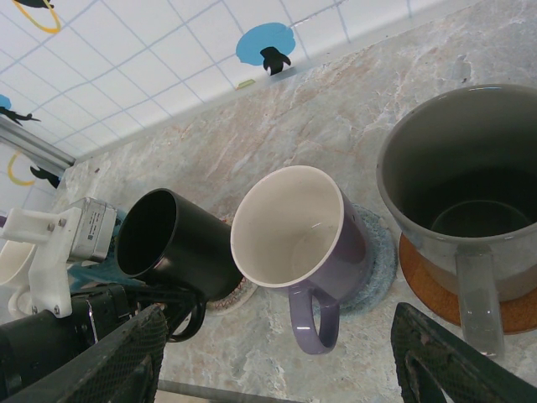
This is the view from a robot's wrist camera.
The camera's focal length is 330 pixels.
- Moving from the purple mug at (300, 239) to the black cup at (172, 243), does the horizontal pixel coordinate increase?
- No.
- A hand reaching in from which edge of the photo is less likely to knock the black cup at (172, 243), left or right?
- Right.
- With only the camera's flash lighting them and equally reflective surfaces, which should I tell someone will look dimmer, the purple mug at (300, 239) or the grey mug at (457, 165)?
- The purple mug.
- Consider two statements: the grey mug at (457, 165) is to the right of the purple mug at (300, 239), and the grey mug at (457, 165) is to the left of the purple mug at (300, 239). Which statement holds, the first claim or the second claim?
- The first claim.
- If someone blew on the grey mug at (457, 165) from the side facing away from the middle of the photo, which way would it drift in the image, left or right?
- Left.
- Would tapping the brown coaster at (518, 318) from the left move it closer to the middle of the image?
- No.
